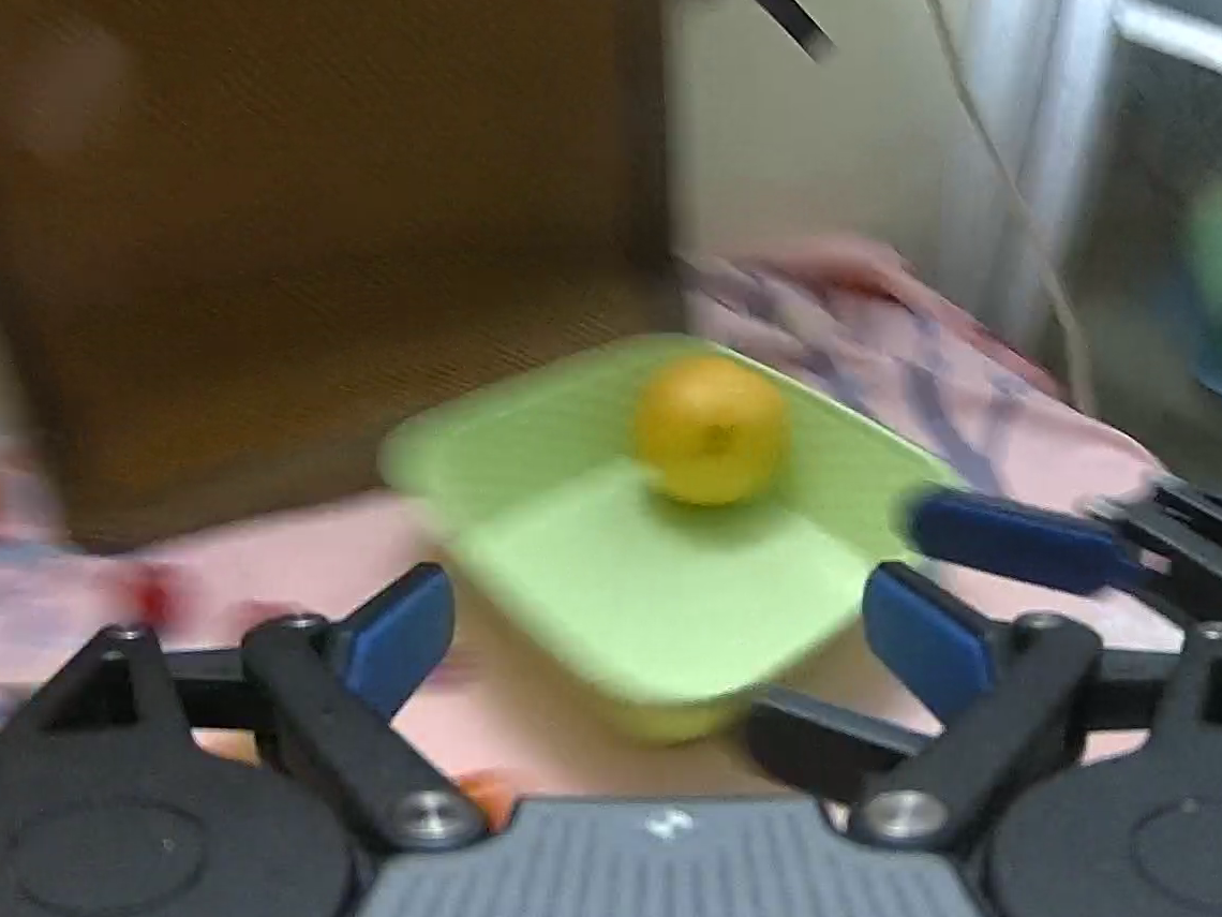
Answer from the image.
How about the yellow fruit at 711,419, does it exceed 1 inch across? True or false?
True.

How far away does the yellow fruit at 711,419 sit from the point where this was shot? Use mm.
Around 335 millimeters.

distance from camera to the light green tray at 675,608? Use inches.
Around 12.5 inches.

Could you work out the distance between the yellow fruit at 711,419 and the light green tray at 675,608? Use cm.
Around 8.0 centimeters.

